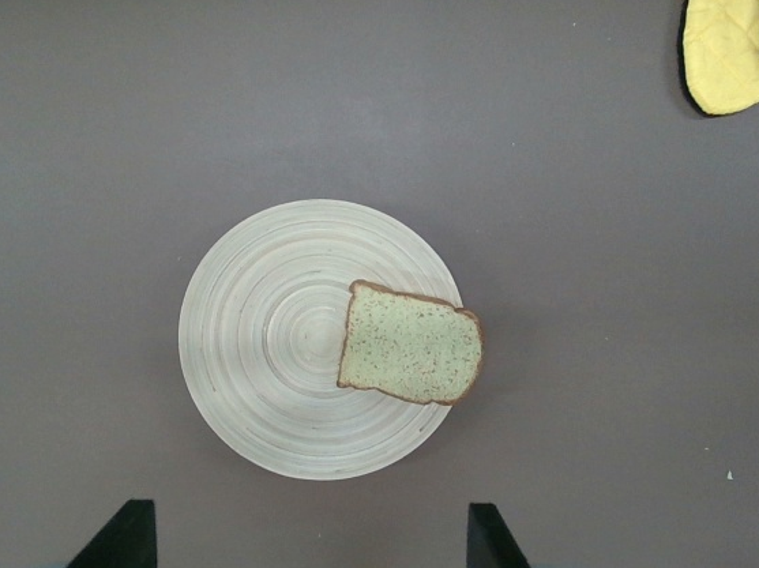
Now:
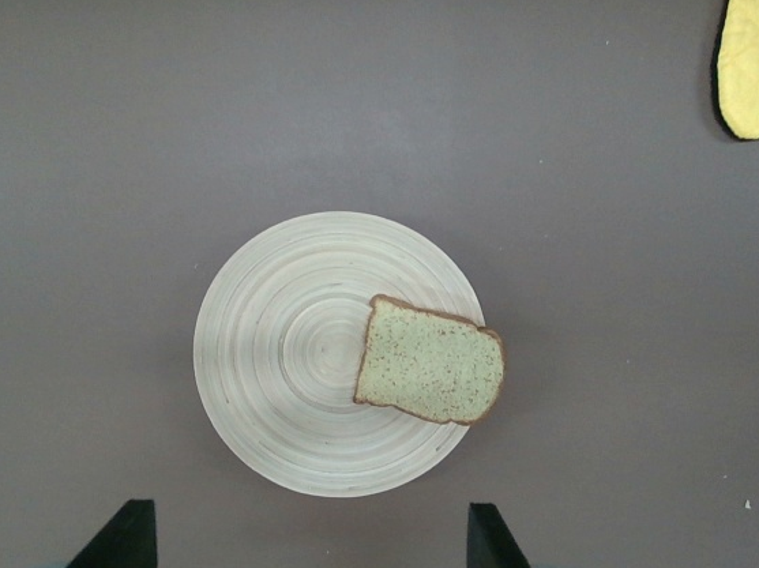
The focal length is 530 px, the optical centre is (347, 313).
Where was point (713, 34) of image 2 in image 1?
[678, 13]
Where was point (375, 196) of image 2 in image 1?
[351, 184]
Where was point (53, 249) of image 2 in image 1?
[40, 247]
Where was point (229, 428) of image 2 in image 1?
[217, 415]
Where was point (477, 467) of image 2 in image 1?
[462, 448]
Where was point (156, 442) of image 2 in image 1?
[146, 432]
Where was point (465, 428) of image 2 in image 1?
[447, 408]
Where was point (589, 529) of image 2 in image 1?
[574, 505]
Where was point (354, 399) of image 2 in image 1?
[338, 384]
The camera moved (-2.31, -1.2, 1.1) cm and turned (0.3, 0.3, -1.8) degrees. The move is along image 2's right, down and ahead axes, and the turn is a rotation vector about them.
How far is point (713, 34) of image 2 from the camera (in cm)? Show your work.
Same point in image 1: (678, 13)
Lens distortion: small
Without the rotation = (678, 13) rotated by (-0.3, -0.3, 1.8) degrees = (682, 28)
Parallax in x = 682 − 713 = -31 px
Pixels from centre = 682 − 347 = 335 px
Depth = (focal length × move right − pixels from centre × move ahead) / parallax = (530 × (-2.31) − 335 × 1.1) / (-31) = (-1224.3 − 368.5) / (-31) = -1592.8 / (-31) = 51.4 cm
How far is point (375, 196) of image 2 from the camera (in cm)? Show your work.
Same point in image 1: (351, 184)
Lens distortion: small
Without the rotation = (351, 184) rotated by (-0.3, -0.3, 1.8) degrees = (352, 187)
Parallax in x = 352 − 375 = -23 px
Pixels from centre = 352 − 347 = 5 px
Depth = (focal length × move right − pixels from centre × move ahead) / parallax = (530 × (-2.31) − 5 × 1.1) / (-23) = (-1224.3 − 5.5) / (-23) = -1229.8 / (-23) = 53.5 cm
